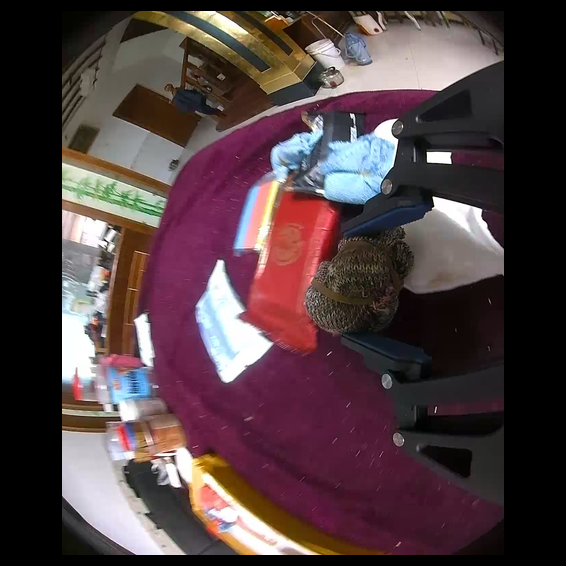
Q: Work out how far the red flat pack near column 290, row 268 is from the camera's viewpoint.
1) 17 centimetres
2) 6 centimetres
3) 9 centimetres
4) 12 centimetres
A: 1) 17 centimetres
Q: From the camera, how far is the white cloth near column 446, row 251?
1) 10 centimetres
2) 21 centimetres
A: 1) 10 centimetres
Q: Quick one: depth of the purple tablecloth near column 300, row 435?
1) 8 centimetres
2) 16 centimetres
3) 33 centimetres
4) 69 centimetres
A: 2) 16 centimetres
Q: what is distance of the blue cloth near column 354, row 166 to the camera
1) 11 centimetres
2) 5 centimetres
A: 1) 11 centimetres
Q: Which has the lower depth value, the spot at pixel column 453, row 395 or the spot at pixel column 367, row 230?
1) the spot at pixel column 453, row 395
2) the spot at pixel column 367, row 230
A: 1) the spot at pixel column 453, row 395
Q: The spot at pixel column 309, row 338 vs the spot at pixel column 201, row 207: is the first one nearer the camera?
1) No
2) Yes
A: 2) Yes
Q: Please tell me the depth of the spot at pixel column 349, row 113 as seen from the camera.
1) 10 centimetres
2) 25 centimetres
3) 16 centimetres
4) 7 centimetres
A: 3) 16 centimetres
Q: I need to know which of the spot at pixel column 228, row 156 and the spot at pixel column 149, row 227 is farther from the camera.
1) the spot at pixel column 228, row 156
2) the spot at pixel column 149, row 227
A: 2) the spot at pixel column 149, row 227
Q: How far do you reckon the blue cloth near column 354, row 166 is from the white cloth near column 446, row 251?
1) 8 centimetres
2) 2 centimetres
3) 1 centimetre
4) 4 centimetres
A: 1) 8 centimetres
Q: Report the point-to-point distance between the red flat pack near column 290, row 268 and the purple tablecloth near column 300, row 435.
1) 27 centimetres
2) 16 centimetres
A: 2) 16 centimetres
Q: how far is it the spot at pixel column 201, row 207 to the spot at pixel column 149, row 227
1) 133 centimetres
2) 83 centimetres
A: 2) 83 centimetres
